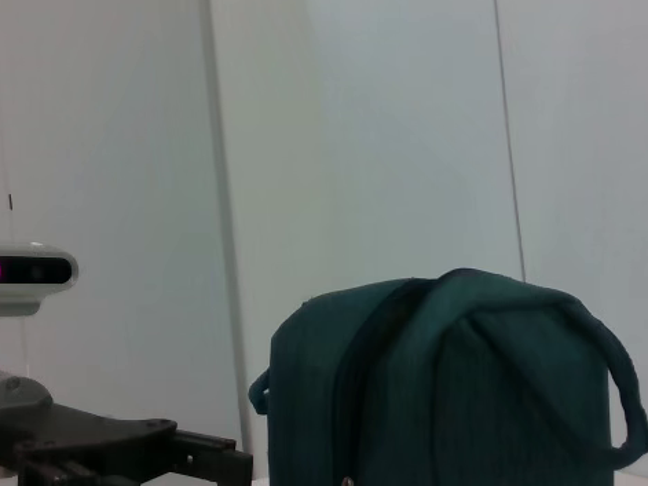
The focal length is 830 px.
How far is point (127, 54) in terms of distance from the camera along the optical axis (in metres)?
1.494

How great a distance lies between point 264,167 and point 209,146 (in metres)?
0.223

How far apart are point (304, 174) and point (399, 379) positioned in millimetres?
810

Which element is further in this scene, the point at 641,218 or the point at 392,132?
the point at 392,132

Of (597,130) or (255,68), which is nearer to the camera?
(597,130)

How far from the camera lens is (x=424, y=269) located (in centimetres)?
96.0

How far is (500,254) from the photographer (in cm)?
84.2

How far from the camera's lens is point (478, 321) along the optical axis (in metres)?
0.435

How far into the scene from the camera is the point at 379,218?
1.036 metres

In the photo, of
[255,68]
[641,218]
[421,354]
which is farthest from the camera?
[255,68]

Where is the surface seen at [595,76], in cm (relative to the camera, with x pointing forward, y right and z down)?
(71.5, 23.1, -14.2)

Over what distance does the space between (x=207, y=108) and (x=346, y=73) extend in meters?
0.519

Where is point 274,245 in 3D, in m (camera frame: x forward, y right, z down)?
(1.344, -0.080, 0.004)

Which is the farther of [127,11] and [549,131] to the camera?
[127,11]

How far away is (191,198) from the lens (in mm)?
1518

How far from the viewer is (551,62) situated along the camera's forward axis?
0.756 m

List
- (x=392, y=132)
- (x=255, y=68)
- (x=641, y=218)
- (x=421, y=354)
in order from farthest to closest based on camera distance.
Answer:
(x=255, y=68), (x=392, y=132), (x=641, y=218), (x=421, y=354)

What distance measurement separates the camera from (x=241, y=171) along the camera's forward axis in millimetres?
1437

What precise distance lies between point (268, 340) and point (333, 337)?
0.980 m

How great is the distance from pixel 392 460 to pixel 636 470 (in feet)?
1.291

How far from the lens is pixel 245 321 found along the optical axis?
1.498m

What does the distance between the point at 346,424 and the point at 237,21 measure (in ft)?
3.543

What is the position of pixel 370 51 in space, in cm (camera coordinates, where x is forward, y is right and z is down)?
(101.8, 5.7, -23.2)
